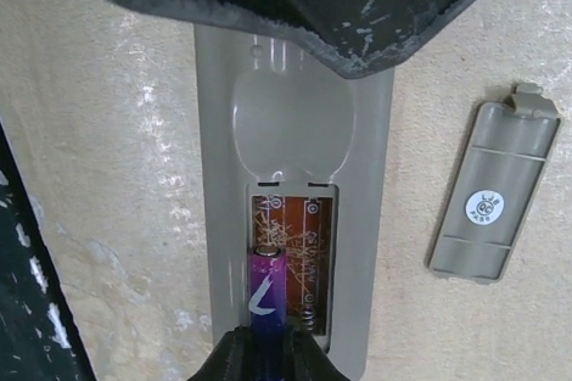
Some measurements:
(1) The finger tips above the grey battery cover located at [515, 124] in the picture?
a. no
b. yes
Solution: a
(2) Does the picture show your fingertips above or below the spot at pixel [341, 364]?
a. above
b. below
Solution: a
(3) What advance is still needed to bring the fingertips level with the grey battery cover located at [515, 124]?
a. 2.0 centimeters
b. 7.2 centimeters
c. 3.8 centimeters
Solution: c
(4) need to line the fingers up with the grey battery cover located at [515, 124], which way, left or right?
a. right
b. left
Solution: a
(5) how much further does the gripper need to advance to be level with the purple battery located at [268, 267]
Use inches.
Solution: 0.2 inches
